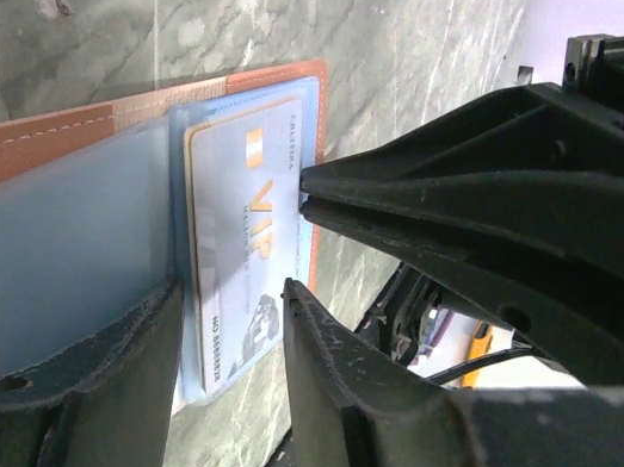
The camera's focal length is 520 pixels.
Depth estimate for the surface at 407,10, please. Answer in inches. Answer in a sentence. Answer: The depth is 9.7 inches.
What is the distance between the camera and the surface at 453,408 (inches)? Tell me briefly. Answer: 1.4 inches, roughly.
Tell me the distance from the camera to the surface at 96,103. Answer in inches. Tell me briefly. Answer: Looks like 4.3 inches.
Depth of the surface at 451,130 minus depth of the surface at 112,257 (inches)? Tell me briefly. Answer: Around 2.2 inches, I think.
What's the camera depth reading for the surface at 545,237 (inches)? Tell me briefly. Answer: Maybe 5.1 inches.
Depth reading at the surface at 313,312 (inches)? Tell me briefly. Answer: About 4.4 inches.
Compute the norm of the vector from the surface at 112,257 to the surface at 407,10. Answer in inches. Tell me briefly. Answer: Close to 7.5 inches.
